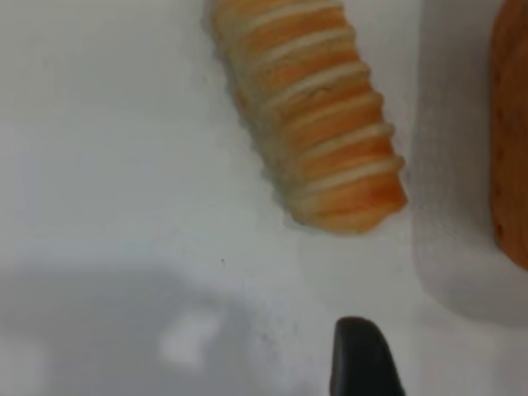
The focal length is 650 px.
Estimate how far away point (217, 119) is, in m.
0.332
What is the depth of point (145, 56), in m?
0.330
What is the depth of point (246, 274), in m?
0.321
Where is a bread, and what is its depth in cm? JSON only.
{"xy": [308, 103], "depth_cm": 30.0}
